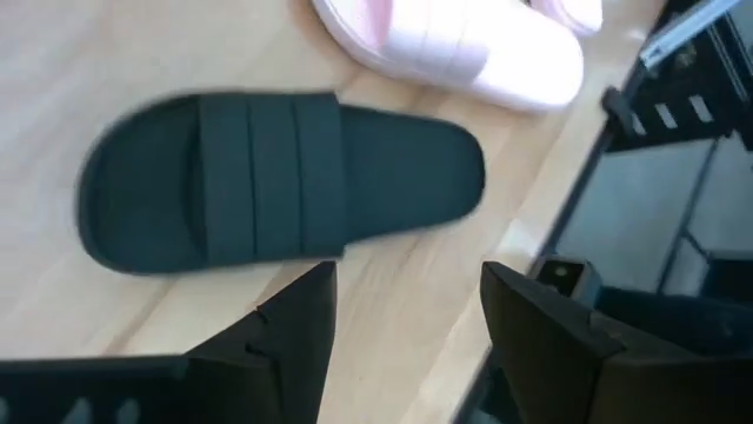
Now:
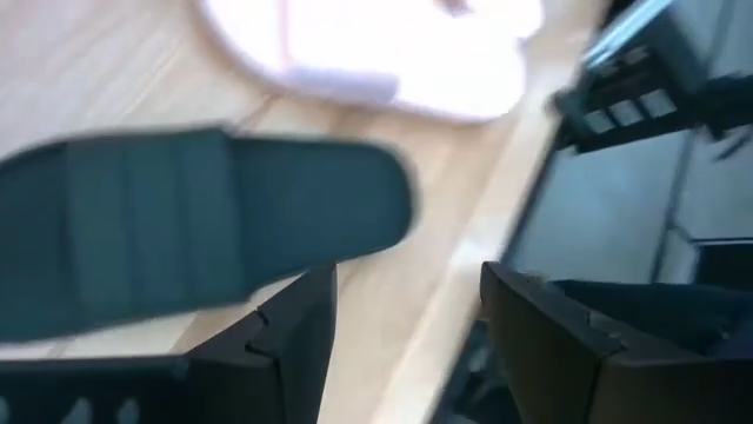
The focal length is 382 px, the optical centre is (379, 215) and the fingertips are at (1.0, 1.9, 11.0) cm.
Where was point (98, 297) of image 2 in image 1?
[222, 239]
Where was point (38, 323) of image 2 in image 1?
[160, 258]
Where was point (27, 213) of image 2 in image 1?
[157, 159]
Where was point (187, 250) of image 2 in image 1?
[303, 204]
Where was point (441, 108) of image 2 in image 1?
[513, 92]
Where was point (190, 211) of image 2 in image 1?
[309, 168]
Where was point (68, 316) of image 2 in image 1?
[184, 255]
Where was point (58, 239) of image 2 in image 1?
[181, 185]
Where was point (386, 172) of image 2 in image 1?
[462, 150]
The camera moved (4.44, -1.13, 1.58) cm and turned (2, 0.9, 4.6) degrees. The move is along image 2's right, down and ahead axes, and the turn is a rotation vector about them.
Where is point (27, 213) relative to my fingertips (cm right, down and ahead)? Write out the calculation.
Match in image 1: (157, 159)
Lens distortion: small
With the camera's turn undone = (157, 159) rotated by (-2, -0.9, -4.6) degrees = (146, 190)
Shift in x = 146 - 27 = 119 px
Pixels from centre = 146 - 379 = -233 px
Depth = (focal length * move right - pixels from centre * move ahead) / shift = (382 * 4.44 - (-233) * 1.58) / 119 = (1696.08 - (-368.14)) / 119 = 2064.22 / 119 = 17.3 cm
Right of the camera ≈ -16.1 cm
Down from the camera ≈ -0.1 cm
Offset = (right, down, depth) - fingertips = (-16.1, -0.1, 17.3) - (1.0, 1.9, 11.0) = (-17.1, -2.0, 6.3) cm
Is that point where the fingertips would close? no
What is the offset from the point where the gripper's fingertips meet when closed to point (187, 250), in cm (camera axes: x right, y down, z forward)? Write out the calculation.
Match in image 1: (303, 204)
Lens distortion: small
With the camera's turn undone = (303, 204) rotated by (-2, -0.9, -4.6) degrees = (297, 224)
Shift in x = 297 - 187 = 110 px
Pixels from centre = 297 - 379 = -82 px
Depth = (focal length * move right - pixels from centre * move ahead) / shift = (382 * 4.44 - (-82) * 1.58) / 110 = (1696.08 - (-129.56)) / 110 = 1825.64 / 110 = 16.6 cm
Right of the camera = (x - centre x) * depth / focal length = (187 - 379) * 16.6 / 382 = -8.3 cm
Down from the camera = (y - centre y) * depth / focal length = (250 - 215) * 16.6 / 382 = 1.5 cm
Offset = (right, down, depth) - fingertips = (-8.3, 1.5, 16.6) - (1.0, 1.9, 11.0) = (-9.3, -0.4, 5.6) cm
Is that point where the fingertips would close? no
